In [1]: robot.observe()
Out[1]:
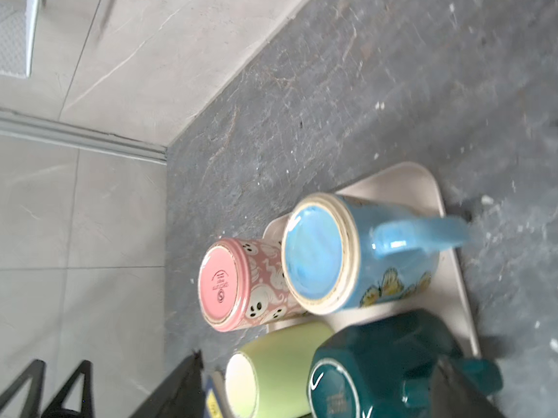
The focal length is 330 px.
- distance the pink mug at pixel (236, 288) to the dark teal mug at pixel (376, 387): 159 mm.
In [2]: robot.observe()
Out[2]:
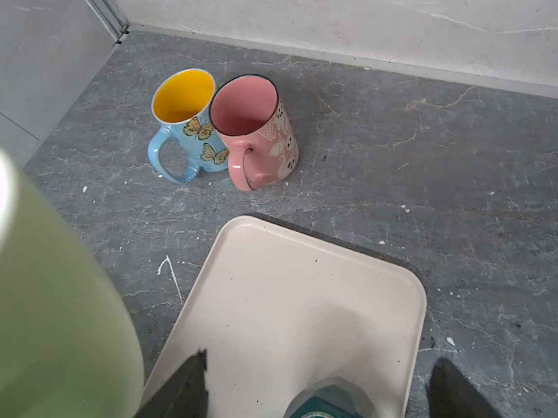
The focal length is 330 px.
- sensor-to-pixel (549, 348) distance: 308 mm.
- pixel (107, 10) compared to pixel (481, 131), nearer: Pixel (481, 131).
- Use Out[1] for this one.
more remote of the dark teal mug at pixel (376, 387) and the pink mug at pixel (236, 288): The pink mug.
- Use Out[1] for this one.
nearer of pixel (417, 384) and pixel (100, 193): Pixel (417, 384).
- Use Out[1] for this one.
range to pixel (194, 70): 649 mm.
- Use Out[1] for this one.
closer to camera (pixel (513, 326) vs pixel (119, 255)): Pixel (513, 326).
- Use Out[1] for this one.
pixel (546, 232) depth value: 216 mm.
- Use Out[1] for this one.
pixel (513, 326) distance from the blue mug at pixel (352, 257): 137 mm.
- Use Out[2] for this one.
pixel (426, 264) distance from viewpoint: 372 mm.
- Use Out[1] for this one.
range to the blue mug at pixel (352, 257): 218 mm.
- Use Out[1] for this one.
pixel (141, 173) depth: 910 mm.
